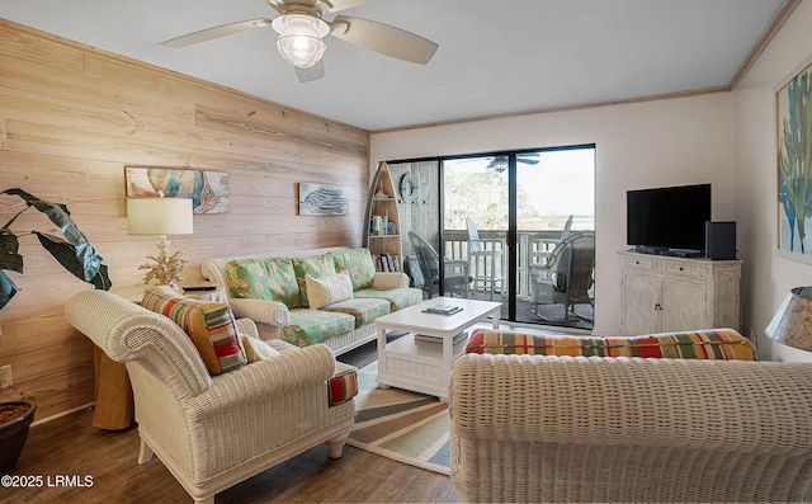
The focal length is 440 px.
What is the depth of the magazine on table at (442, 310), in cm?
357.4
